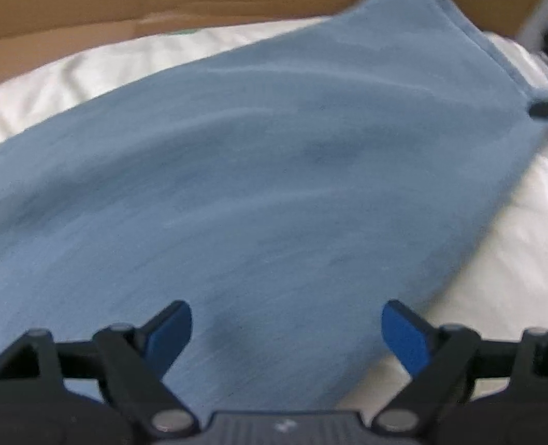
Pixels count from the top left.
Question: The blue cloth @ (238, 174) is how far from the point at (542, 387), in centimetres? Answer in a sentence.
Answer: Taking depth into account, the point at (542, 387) and the blue cloth @ (238, 174) are 17.4 centimetres apart.

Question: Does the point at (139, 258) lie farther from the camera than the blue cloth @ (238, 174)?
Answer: No

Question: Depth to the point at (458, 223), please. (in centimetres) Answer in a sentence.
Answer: The distance between the lens and the point at (458, 223) is 20.7 centimetres.

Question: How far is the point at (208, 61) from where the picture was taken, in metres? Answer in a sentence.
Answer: From the lens, the point at (208, 61) is about 0.243 metres away.

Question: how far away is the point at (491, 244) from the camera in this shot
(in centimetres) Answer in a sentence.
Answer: The range from the camera to the point at (491, 244) is 21.4 centimetres.

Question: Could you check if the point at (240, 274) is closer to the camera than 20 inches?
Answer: Yes

